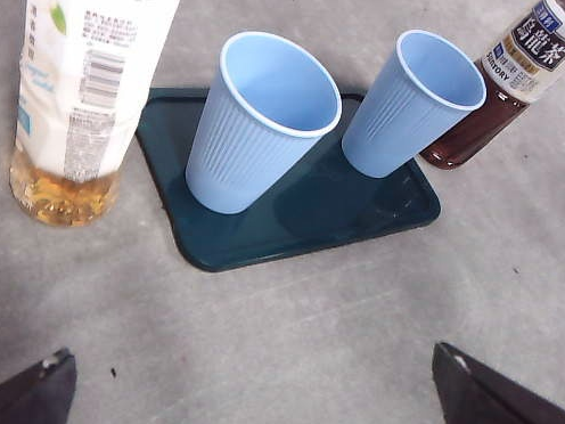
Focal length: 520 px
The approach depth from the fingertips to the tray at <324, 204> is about 31.5 centimeters.
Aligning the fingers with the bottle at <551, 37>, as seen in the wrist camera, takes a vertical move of 7.5 centimeters up.
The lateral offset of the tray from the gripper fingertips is 5.7 centimeters right.
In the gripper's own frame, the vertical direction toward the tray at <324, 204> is down.
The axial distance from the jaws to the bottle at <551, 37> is 32.2 centimeters.
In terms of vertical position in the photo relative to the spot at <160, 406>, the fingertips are further up.
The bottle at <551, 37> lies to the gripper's right.
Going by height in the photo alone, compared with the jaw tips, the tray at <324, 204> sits higher.
